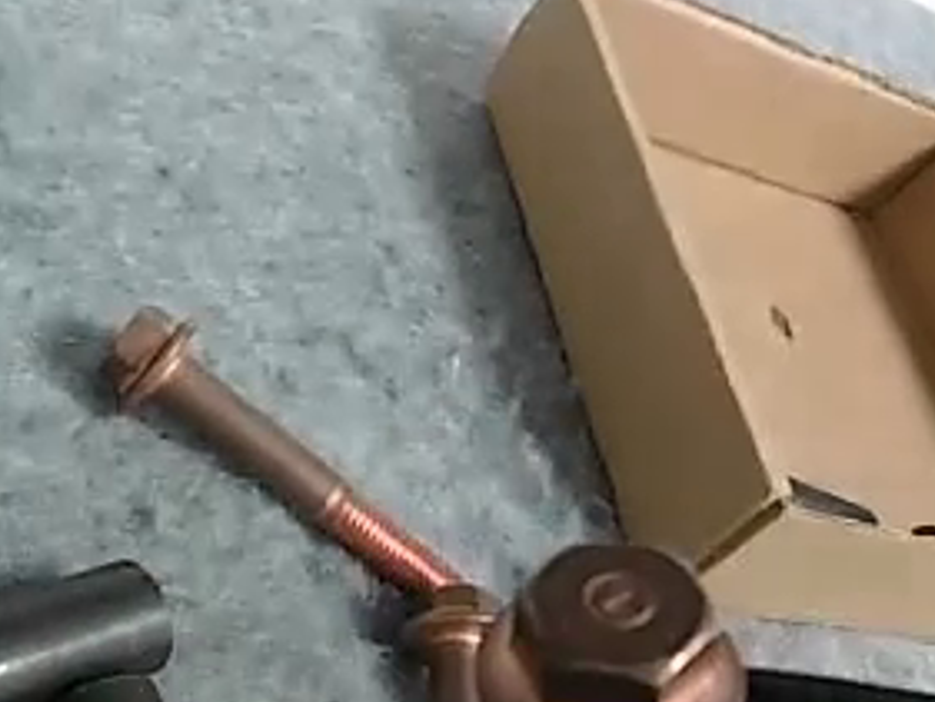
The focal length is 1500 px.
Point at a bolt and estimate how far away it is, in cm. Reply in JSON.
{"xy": [154, 364], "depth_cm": 24.4}
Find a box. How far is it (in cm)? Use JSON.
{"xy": [850, 394], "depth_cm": 38.6}
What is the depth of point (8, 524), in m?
0.229
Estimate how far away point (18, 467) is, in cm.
23.6
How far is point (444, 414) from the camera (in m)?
0.298
